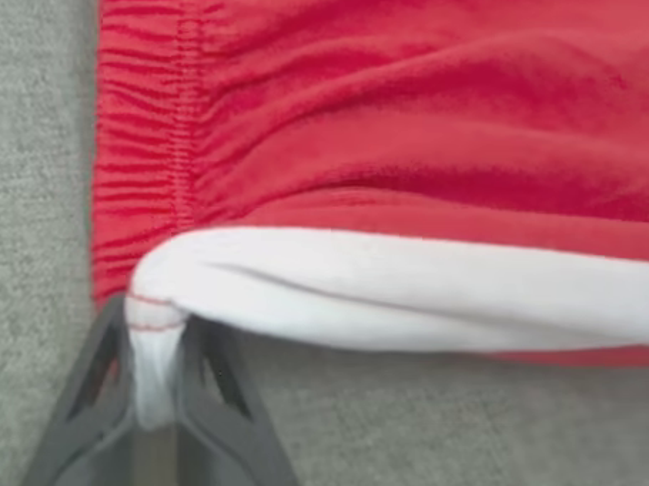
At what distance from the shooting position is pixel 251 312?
0.092 metres

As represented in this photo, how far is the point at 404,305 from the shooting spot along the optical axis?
0.336ft

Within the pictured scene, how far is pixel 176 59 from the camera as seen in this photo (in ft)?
0.398

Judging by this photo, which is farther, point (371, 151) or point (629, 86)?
point (629, 86)

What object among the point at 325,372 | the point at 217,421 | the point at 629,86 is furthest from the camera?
the point at 629,86

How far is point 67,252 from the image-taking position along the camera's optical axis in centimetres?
9.9

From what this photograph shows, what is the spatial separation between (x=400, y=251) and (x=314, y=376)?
23 mm

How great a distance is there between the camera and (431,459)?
110 mm

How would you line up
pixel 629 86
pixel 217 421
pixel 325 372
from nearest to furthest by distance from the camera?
1. pixel 217 421
2. pixel 325 372
3. pixel 629 86

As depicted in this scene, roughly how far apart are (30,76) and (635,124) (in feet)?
0.431

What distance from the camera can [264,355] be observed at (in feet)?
0.345

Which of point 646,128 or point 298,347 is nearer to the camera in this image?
point 298,347

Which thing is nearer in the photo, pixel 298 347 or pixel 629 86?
pixel 298 347

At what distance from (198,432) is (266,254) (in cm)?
2.8

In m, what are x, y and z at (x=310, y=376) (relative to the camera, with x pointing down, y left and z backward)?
(0.020, 0.002, -0.107)

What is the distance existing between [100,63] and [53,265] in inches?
1.59

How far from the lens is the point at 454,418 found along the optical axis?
0.379 feet

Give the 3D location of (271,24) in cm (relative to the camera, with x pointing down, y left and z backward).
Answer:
(-4.1, 1.0, -13.3)

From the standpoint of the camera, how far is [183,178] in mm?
112

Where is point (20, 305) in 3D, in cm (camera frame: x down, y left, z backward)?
(0.9, 4.2, -9.1)

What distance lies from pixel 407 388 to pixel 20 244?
64mm

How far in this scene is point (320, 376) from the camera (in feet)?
0.355

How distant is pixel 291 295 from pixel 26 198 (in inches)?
1.72
